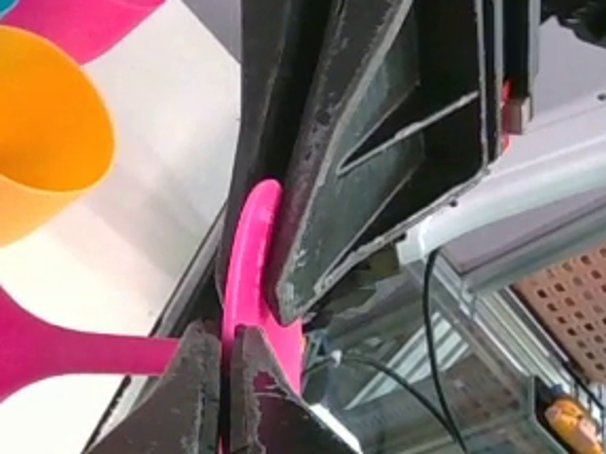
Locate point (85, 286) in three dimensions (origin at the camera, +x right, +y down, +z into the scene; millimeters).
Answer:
(-142, 38, 524)

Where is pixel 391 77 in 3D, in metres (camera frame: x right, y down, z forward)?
(0.021, -0.036, 0.200)

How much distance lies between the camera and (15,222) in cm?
33.1

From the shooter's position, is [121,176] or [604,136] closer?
[604,136]

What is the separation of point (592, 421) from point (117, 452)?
922 mm

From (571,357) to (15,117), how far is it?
0.852 m

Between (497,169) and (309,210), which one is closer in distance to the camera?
(309,210)

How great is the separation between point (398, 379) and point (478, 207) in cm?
26.6

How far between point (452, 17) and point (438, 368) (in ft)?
2.132

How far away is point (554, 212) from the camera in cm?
87.1

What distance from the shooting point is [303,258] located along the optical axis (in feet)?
0.585

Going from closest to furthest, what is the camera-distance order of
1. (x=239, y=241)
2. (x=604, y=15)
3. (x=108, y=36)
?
(x=239, y=241), (x=604, y=15), (x=108, y=36)

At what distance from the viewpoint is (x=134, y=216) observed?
0.589m

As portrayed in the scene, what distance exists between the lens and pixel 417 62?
210 millimetres

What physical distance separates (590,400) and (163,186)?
0.665m

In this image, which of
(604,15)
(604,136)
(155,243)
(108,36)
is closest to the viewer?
(604,15)

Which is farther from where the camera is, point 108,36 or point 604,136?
point 604,136

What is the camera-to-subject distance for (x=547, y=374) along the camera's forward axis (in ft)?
3.193

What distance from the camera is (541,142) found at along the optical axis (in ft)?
1.734

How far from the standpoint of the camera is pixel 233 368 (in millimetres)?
121

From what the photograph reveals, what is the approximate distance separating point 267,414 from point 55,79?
0.299 m

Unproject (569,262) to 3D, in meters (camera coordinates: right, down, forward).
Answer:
(0.302, 0.042, 0.963)

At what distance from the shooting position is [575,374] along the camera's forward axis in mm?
1047
